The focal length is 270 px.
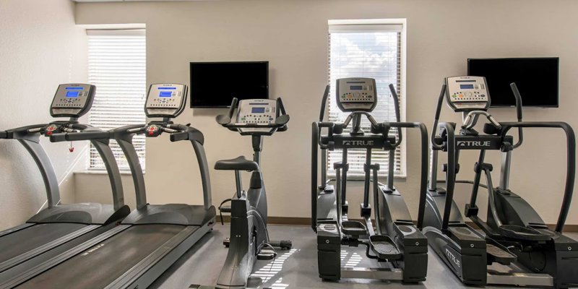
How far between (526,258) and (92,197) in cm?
502

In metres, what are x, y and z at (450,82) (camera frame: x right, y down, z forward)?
(1.57, -0.61, 2.65)

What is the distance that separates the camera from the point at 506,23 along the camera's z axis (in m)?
3.38

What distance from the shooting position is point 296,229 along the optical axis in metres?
3.43

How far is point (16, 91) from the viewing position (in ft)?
9.93

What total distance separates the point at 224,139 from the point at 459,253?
9.28 feet

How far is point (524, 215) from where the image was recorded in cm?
243

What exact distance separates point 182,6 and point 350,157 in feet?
10.0

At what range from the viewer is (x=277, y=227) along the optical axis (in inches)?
138

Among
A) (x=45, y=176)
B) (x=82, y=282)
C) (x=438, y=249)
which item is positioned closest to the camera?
(x=82, y=282)

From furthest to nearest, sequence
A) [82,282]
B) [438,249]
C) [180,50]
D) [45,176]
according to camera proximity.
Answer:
[180,50] > [45,176] > [438,249] > [82,282]

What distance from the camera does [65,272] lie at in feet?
6.52

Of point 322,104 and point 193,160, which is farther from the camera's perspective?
point 193,160

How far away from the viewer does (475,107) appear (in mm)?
2541

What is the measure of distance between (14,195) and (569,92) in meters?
6.57

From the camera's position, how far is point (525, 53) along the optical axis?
3.35m

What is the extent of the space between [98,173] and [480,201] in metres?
5.09

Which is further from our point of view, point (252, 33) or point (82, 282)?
point (252, 33)

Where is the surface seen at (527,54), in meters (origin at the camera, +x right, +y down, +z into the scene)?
(2.93, -1.10, 3.35)

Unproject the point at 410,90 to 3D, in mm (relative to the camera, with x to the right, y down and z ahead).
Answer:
(1548, -685, 3471)

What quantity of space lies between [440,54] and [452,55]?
5.9 inches

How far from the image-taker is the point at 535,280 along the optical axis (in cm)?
207
